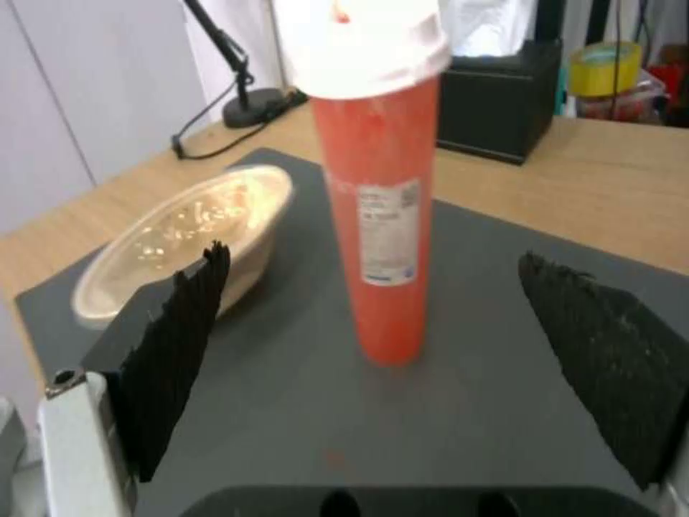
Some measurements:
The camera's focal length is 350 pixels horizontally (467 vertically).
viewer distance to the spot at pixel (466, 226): 40 centimetres
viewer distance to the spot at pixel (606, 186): 40 centimetres
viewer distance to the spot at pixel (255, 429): 27 centimetres
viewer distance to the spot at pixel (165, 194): 59 centimetres
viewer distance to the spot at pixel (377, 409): 27 centimetres
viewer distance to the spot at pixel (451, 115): 51 centimetres
